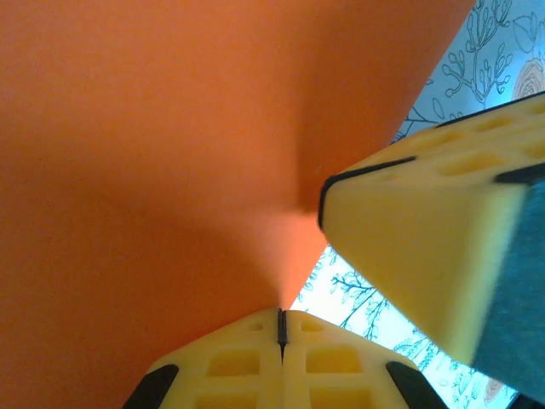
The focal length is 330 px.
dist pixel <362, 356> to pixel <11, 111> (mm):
78
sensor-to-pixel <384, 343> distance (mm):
143
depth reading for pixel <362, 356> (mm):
65
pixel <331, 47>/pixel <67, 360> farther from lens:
pixel <331, 47>
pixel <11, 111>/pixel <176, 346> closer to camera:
pixel <11, 111>
